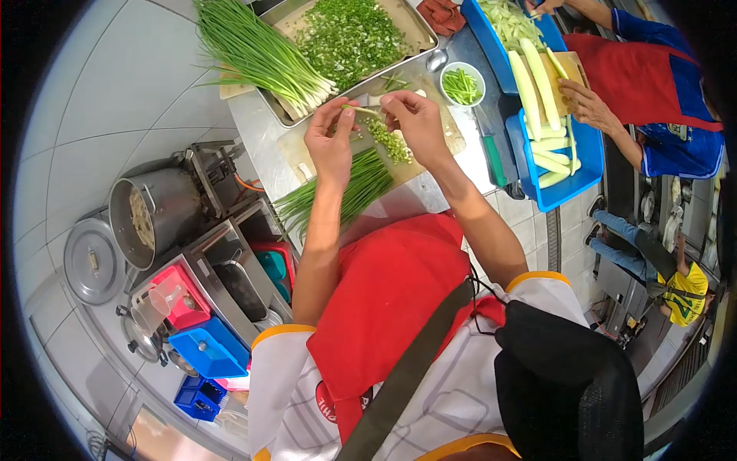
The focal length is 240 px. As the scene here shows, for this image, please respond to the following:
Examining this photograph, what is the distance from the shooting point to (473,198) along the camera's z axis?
32.5cm

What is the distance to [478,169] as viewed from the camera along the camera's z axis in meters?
0.491

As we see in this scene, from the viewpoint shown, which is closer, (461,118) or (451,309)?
(451,309)

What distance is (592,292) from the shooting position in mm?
1844

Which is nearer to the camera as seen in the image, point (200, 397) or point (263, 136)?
point (263, 136)

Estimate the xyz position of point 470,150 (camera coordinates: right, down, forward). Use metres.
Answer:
(0.209, -0.180, 0.474)

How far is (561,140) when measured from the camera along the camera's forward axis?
0.457 metres

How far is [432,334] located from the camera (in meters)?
0.235

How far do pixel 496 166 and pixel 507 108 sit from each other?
0.151 meters

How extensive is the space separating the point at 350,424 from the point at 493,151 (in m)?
0.553

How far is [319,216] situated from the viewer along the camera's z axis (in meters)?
0.336

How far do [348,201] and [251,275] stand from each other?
664 mm

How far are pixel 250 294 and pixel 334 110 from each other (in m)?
0.895

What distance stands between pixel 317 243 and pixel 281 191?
22.5 centimetres

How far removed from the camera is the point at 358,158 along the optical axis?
45.0 centimetres

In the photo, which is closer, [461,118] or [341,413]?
[341,413]

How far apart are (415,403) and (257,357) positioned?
23.9cm

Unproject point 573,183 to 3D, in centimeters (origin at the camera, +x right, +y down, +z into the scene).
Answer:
(54.8, -13.4, 47.5)

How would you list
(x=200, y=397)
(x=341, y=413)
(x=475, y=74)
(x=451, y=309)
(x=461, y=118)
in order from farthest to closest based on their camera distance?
(x=200, y=397) > (x=461, y=118) > (x=475, y=74) > (x=451, y=309) > (x=341, y=413)

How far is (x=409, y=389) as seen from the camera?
175 mm

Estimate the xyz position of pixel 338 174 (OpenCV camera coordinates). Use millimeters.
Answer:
(-52, -78, 316)

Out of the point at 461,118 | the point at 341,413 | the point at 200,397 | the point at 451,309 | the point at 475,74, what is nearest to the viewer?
the point at 341,413

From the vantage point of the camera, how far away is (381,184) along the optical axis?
18.75 inches
